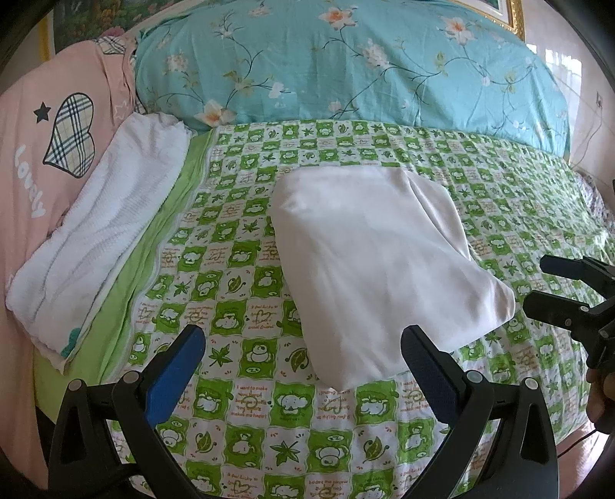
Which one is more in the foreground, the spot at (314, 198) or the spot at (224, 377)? The spot at (224, 377).
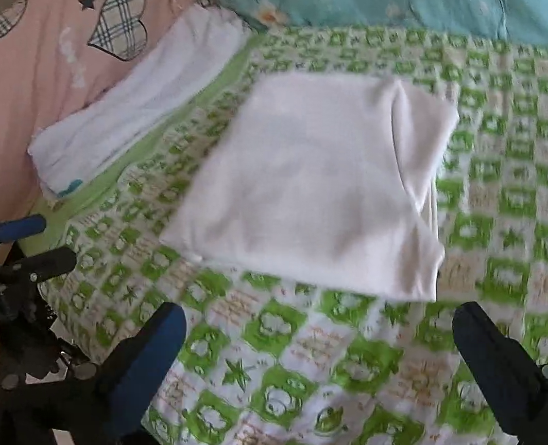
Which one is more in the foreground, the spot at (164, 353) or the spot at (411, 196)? The spot at (164, 353).
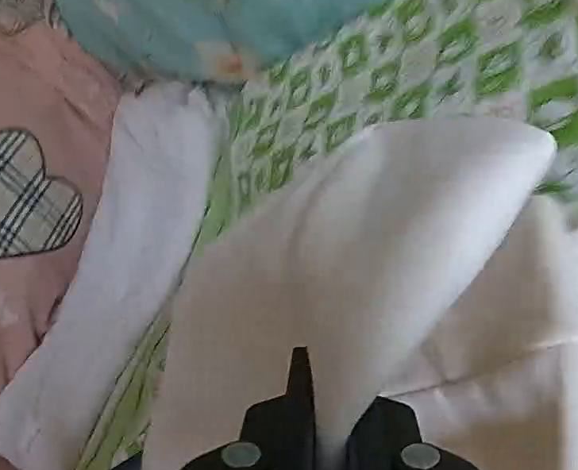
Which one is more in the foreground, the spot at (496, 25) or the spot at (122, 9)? The spot at (496, 25).
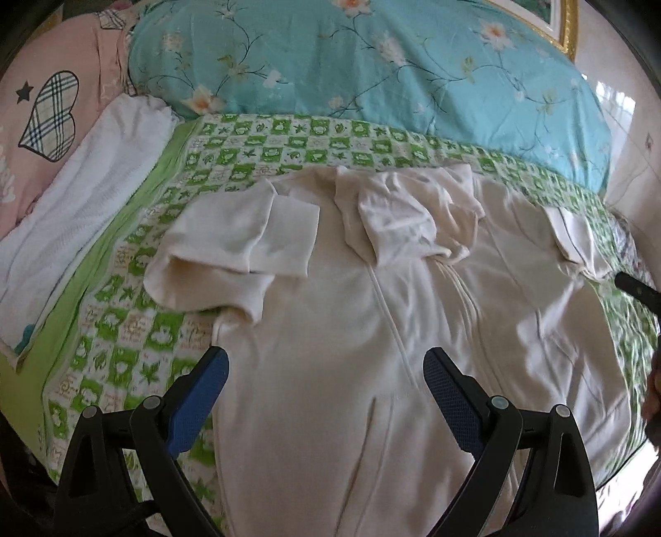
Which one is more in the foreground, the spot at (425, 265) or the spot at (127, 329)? The spot at (127, 329).
